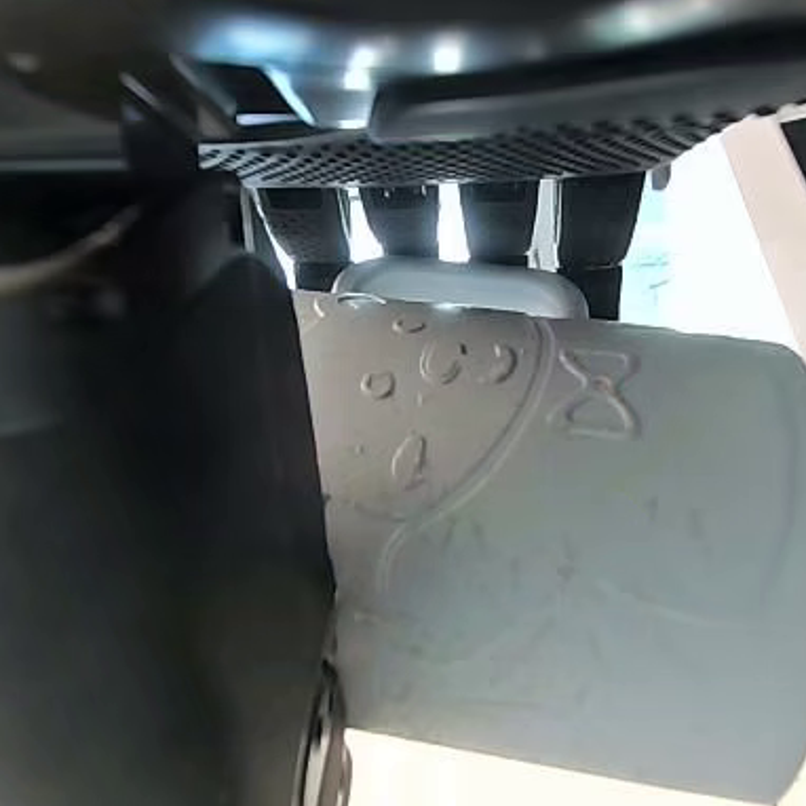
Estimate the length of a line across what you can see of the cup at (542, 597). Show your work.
True size ≈ 5.5 cm
Endpoints: (515, 757), (590, 321)
Size in pixels = √((590 - 515)² + (757 - 321)²) = 442 px
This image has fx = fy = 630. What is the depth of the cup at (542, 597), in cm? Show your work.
Depth = focal length × true size / size in pixels = 630 × 5.5 / 442 = 7.8 cm
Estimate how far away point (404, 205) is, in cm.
12.2
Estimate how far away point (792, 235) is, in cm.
38.7
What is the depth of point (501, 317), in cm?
8.9
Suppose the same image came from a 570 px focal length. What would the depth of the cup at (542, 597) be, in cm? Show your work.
Depth = focal length × true size / size in pixels = 570 × 5.5 / 442 = 7.1 cm
